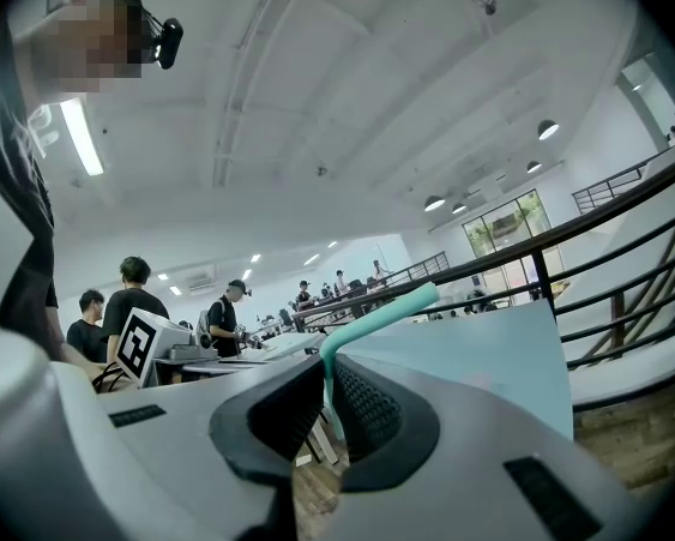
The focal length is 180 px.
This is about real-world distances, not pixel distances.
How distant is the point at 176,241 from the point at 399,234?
5668 mm

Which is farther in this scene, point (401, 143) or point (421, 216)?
point (421, 216)

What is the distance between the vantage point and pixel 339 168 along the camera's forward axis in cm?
388.5

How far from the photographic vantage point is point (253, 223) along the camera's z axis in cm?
296.6

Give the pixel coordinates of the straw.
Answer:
(377, 313)

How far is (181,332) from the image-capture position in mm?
163

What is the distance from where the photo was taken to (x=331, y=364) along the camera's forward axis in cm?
10.3

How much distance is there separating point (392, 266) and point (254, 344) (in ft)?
15.599

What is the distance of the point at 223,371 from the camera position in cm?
13.9

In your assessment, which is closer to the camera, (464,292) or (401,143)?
(401,143)

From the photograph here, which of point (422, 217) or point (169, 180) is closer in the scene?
point (169, 180)

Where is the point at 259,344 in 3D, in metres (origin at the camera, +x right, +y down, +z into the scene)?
(-1.000, 0.970, 2.135)

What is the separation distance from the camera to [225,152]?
2025 millimetres

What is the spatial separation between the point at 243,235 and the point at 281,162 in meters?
1.515

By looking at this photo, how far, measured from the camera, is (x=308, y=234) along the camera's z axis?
11.974ft

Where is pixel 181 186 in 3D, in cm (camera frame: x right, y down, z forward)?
(-255.2, -138.0, 222.3)

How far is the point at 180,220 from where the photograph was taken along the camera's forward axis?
2222 millimetres

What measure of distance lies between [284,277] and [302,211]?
2706 millimetres
